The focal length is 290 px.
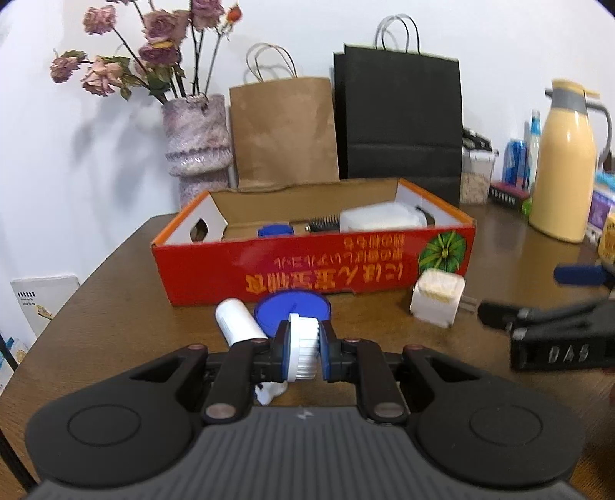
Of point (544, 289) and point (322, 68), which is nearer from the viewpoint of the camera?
point (544, 289)

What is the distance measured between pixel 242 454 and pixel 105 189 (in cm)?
76.2

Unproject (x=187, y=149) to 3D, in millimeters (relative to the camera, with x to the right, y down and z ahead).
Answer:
(-209, -191, 454)

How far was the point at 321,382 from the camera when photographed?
0.189 m

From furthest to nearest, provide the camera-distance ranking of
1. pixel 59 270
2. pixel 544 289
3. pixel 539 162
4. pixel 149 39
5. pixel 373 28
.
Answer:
pixel 59 270
pixel 373 28
pixel 539 162
pixel 149 39
pixel 544 289

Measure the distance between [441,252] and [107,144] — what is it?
28.79 inches

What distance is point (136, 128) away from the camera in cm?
53.4

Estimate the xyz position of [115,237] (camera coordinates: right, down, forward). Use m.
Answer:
(-0.509, -0.052, 0.643)

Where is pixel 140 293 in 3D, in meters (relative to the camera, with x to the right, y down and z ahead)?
(-0.199, 0.044, 0.301)

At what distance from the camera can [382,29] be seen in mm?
484

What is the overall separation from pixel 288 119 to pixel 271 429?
0.550 metres

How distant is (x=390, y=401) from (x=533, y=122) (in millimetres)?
884

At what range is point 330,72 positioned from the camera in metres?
0.526

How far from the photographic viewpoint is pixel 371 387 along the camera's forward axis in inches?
2.72

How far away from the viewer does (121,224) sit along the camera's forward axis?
0.628 meters

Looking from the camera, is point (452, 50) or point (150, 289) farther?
point (452, 50)

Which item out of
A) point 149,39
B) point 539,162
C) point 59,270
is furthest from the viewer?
point 59,270

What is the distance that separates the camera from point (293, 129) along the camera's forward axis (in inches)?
20.37

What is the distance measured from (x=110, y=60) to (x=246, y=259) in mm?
432

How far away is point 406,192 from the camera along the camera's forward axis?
43.4 centimetres

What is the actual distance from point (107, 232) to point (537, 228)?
101.3cm

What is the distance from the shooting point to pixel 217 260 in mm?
254
